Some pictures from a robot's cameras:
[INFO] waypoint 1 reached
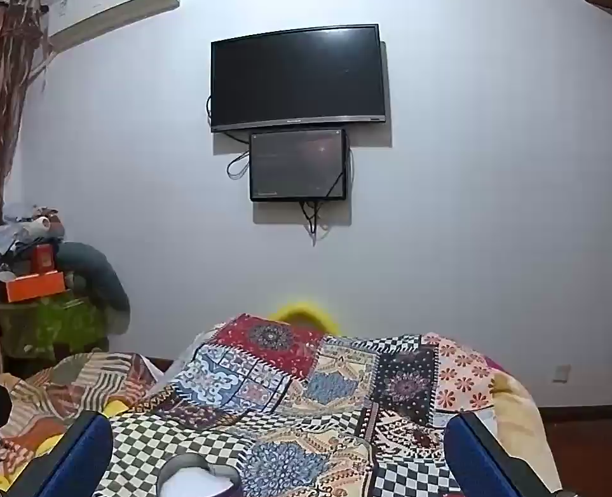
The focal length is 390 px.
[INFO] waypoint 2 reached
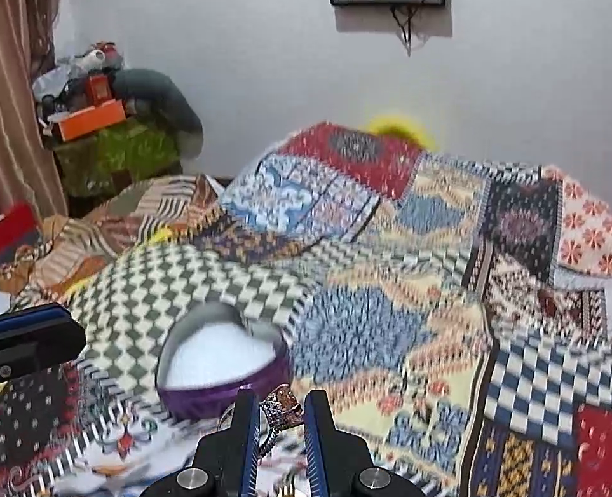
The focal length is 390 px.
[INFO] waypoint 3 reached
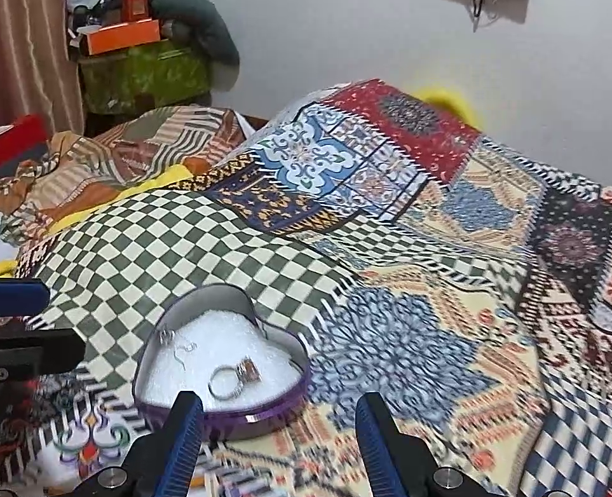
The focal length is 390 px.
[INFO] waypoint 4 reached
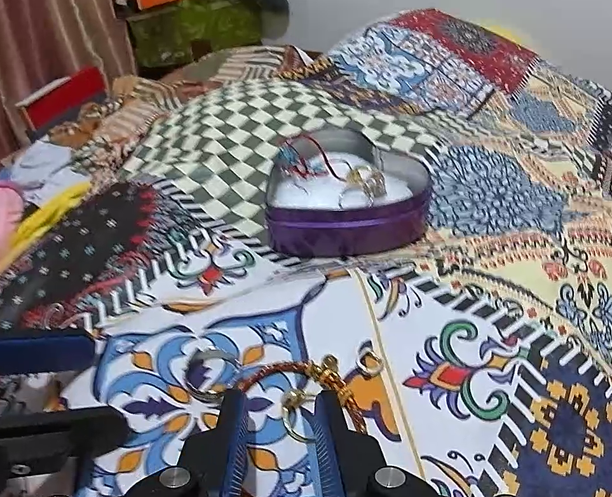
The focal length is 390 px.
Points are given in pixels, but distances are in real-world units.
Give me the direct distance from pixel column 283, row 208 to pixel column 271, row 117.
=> Measured in 3D, the distance from pixel column 283, row 208 to pixel column 271, row 117 is 0.15 m.
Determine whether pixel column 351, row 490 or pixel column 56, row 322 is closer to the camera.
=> Between pixel column 351, row 490 and pixel column 56, row 322, the lens is nearest to pixel column 351, row 490.
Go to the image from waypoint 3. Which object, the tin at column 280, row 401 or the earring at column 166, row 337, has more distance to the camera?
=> Of the tin at column 280, row 401 and the earring at column 166, row 337, the more remote from the camera is the earring.
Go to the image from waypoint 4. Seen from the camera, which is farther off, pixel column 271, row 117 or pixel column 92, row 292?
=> As for pixel column 271, row 117 and pixel column 92, row 292, the farther away is pixel column 271, row 117.
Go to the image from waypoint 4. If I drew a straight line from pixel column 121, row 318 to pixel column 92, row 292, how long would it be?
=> Taking depth into account, pixel column 121, row 318 and pixel column 92, row 292 are 0.03 m apart.
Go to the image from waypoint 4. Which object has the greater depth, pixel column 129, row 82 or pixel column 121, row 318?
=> Of pixel column 129, row 82 and pixel column 121, row 318, the more distant from the viewpoint is pixel column 129, row 82.
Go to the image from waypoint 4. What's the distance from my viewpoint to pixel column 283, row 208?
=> Seen from the camera, pixel column 283, row 208 lies at a depth of 0.21 m.
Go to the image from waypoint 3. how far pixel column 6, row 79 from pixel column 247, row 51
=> The segment joining pixel column 6, row 79 and pixel column 247, row 51 has a length of 1.08 m.
